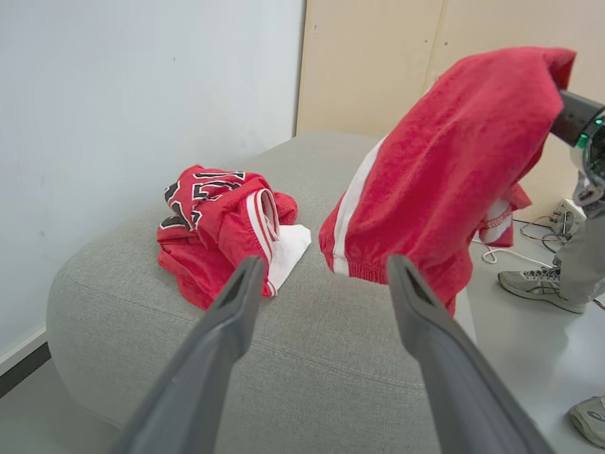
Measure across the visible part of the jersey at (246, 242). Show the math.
Actual span: about 18.2 cm
Opposite edges: (157, 230), (303, 251)
Span in pixels = sqrt((303 - 157)^2 + (251 - 230)^2) = 148 px
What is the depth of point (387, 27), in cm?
116.1
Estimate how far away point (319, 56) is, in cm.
128.5
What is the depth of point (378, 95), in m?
1.278
